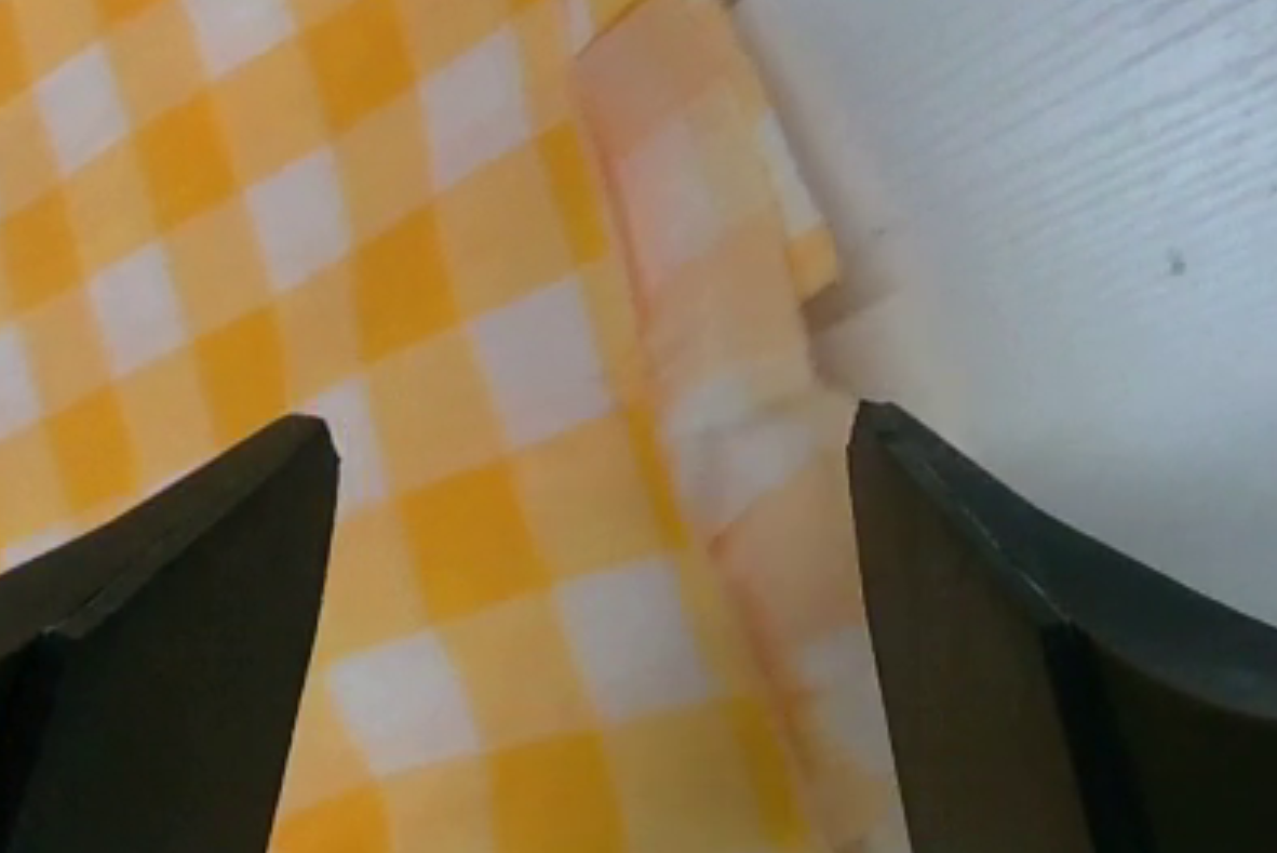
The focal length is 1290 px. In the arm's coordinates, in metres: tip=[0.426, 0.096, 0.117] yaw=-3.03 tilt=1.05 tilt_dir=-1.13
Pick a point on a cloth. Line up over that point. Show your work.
Cloth: pixel (199, 124)
Where the gripper would land: (802, 422)
Offset right in the picture ≈ -0.147 m
Offset up in the picture ≈ 0.066 m
Picture right, in the arm's axes = (cos(yaw), sin(yaw)) = (cos(-3.03), sin(-3.03)) = (-0.994, -0.111)
Picture up, in the arm's axes = (-sin(yaw), cos(yaw)) = (0.111, -0.994)
Move = offset right * picture right + offset up * picture up = -0.147 * (-0.994, -0.111) + 0.066 * (0.111, -0.994) = (0.153, -0.049) m
New position = tip + move = (0.426, 0.096) + (0.153, -0.049) = (0.579, 0.047) m
Distance to move = sqrt(0.153^2 + (-0.049)^2) = 0.161 m
Lined up before the move (within 0.02 m)? 0.161 >= 0.02, so no
